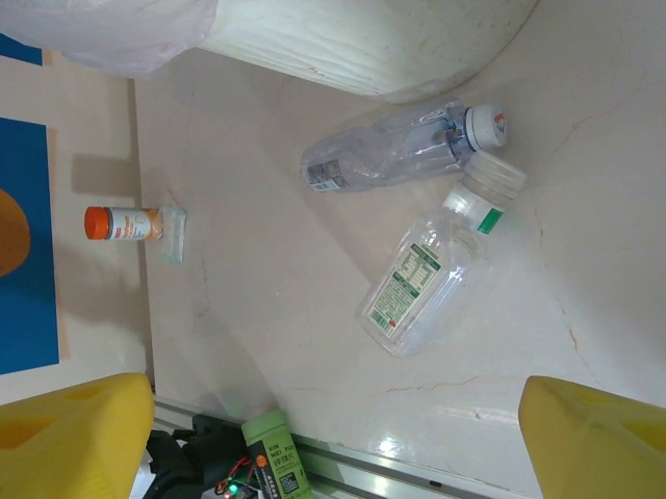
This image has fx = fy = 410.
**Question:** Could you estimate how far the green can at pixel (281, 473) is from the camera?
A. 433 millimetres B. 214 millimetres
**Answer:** A

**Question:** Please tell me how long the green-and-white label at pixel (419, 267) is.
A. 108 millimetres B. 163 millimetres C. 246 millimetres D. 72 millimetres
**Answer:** D

